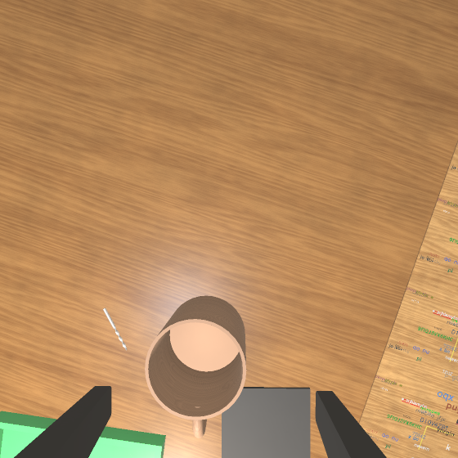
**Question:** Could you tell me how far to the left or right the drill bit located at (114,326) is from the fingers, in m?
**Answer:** About 0.132 m to the left.

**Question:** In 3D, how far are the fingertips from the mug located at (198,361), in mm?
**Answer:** 300 mm in a straight line.

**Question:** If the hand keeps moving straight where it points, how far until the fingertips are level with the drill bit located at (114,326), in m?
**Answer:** 0.286 m ahead.

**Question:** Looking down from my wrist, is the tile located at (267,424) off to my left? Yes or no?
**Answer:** no

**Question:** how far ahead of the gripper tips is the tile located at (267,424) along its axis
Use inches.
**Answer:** Approx. 11.0 in.

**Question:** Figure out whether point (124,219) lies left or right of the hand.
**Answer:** left

